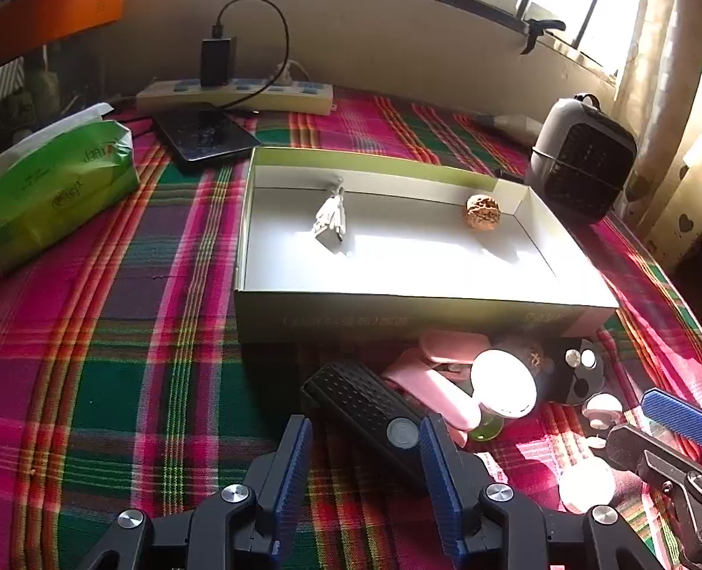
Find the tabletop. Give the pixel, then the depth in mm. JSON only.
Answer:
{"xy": [92, 397], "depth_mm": 131}

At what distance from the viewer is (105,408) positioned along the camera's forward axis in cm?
12.9

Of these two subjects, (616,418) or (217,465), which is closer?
(217,465)

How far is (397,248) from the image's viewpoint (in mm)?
241

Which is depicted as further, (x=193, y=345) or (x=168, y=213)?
(x=168, y=213)

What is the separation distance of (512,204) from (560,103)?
131mm

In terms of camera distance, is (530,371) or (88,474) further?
(530,371)

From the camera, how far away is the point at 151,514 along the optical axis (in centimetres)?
10.4

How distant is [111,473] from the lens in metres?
0.110

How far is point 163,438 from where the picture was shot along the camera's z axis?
12.8 cm

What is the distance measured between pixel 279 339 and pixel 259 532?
108 mm

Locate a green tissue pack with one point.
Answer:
(55, 194)

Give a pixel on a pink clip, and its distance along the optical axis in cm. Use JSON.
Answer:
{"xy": [436, 386], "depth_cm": 14.6}

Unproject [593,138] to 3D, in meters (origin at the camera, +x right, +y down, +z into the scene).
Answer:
(0.244, -0.162, 0.287)

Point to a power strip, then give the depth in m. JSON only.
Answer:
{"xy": [235, 91], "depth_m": 0.379}

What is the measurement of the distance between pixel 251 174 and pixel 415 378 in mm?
169

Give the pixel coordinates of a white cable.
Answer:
(331, 217)

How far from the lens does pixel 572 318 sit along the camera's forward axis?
0.196 metres

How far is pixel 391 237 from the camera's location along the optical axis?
0.811 feet

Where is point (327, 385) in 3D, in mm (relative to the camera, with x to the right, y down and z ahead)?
(-9, 40, 138)

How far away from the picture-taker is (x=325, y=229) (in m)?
0.230

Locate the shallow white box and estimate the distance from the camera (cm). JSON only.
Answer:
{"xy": [424, 310], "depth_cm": 16.7}

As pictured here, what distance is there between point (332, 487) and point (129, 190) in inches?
9.90
